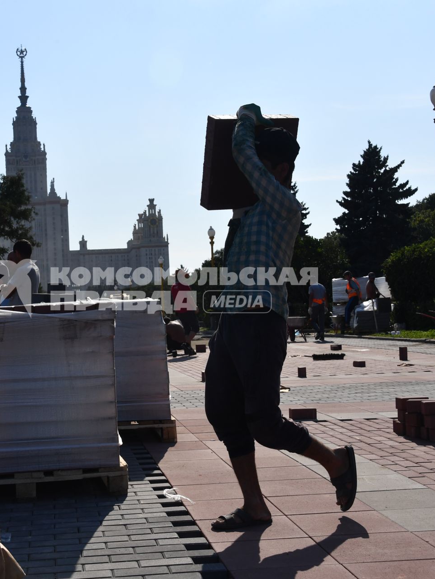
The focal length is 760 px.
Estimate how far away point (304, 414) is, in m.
7.65
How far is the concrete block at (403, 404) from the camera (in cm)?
657.0
